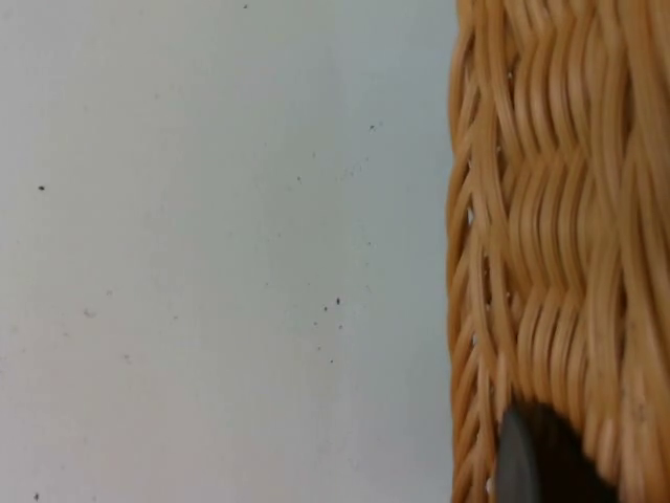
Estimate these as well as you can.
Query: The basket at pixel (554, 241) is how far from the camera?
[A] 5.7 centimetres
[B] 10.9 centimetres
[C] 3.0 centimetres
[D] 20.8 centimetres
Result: [B] 10.9 centimetres
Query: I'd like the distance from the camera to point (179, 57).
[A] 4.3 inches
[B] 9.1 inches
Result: [B] 9.1 inches
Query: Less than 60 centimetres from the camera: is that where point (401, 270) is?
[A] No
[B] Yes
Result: [B] Yes
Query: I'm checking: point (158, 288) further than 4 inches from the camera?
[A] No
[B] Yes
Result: [B] Yes
